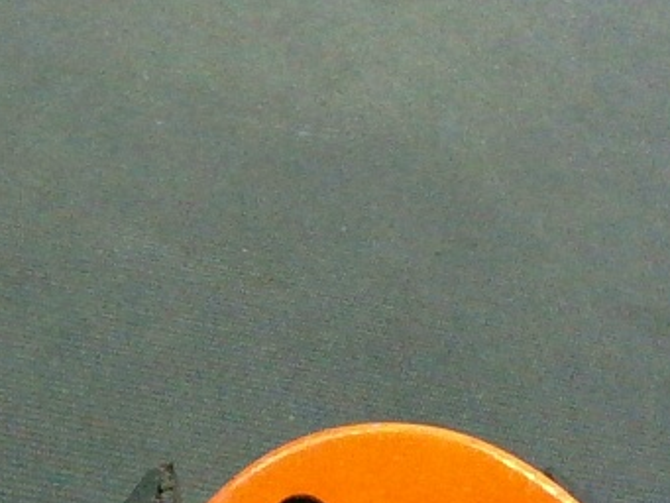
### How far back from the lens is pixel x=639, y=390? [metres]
About 0.328 metres

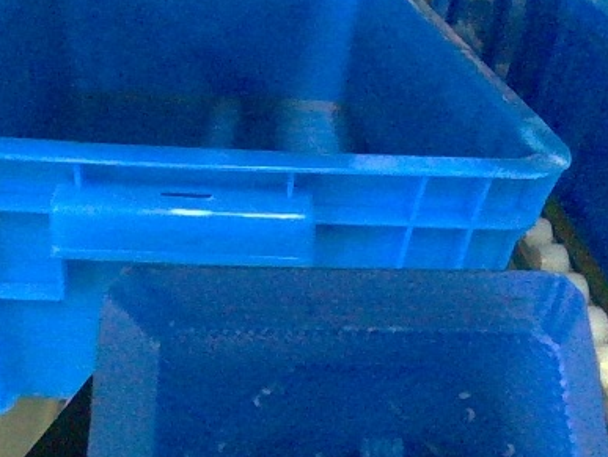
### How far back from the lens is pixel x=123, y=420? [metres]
About 0.064 metres

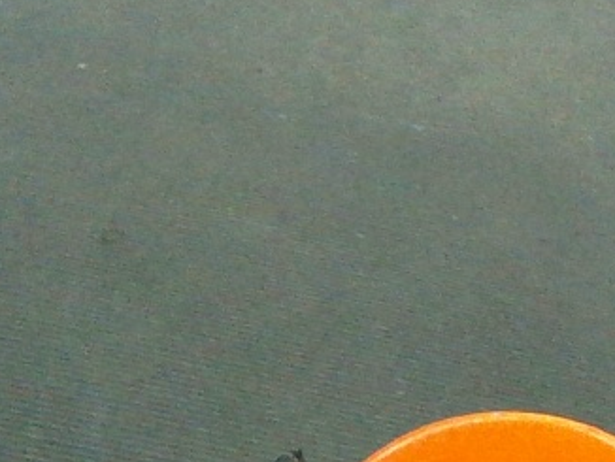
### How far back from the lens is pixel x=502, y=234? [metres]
About 0.343 metres

